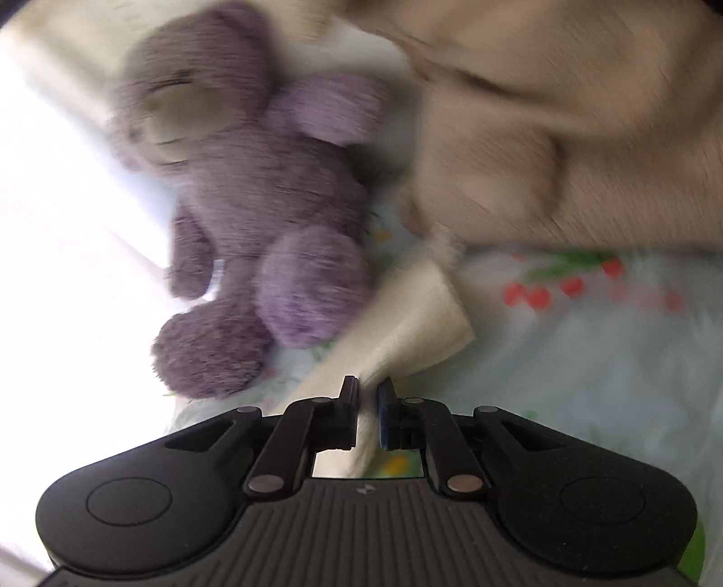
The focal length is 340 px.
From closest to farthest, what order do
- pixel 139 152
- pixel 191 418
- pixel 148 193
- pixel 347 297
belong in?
pixel 347 297, pixel 139 152, pixel 191 418, pixel 148 193

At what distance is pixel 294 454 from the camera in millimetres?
67

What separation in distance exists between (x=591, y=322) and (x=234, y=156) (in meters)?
0.28

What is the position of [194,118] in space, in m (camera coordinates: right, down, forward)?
(-0.140, -0.154, 0.216)

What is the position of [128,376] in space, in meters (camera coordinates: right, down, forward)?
(-0.402, 0.115, 0.459)

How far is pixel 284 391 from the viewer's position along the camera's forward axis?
24.8cm

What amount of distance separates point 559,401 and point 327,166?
0.844 ft

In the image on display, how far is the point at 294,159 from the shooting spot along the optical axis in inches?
10.45

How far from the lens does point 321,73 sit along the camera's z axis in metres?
0.23

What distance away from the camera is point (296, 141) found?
26.0 centimetres

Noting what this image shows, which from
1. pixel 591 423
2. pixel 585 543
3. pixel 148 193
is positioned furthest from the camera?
pixel 148 193

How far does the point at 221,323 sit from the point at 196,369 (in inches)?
1.80

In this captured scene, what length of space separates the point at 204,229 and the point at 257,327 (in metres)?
0.13

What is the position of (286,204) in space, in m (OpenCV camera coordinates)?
(-0.070, -0.091, 0.282)

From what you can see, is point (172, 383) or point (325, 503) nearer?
point (325, 503)

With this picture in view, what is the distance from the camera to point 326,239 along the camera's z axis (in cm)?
23.1

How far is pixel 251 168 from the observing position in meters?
0.26

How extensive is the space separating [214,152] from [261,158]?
0.04 m

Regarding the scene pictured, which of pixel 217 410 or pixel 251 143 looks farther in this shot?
pixel 217 410

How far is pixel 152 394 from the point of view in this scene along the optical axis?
459 millimetres

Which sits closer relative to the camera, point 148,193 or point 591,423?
point 591,423

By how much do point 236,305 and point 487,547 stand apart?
0.908 feet

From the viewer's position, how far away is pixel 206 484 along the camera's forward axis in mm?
53
